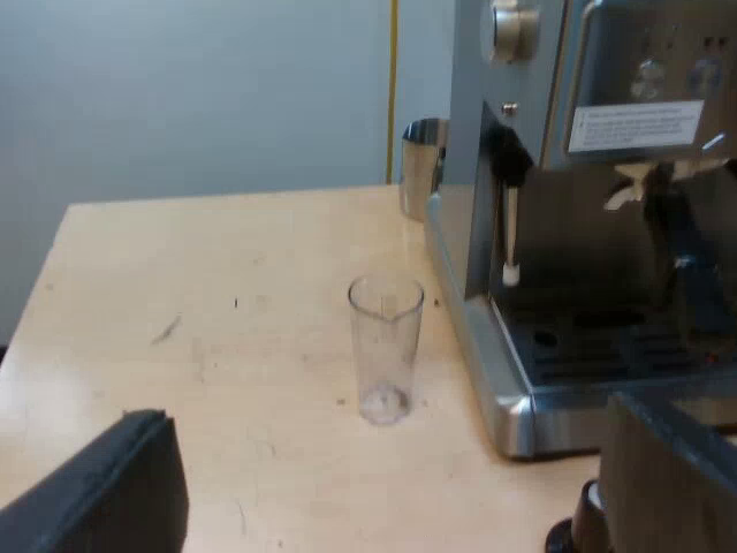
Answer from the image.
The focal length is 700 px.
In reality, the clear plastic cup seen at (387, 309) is 4 cm wide.
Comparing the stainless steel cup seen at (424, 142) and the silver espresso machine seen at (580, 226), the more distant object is the stainless steel cup.
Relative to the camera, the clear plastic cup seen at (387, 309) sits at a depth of 50 cm.
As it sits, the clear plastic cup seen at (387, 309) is 11 cm tall.
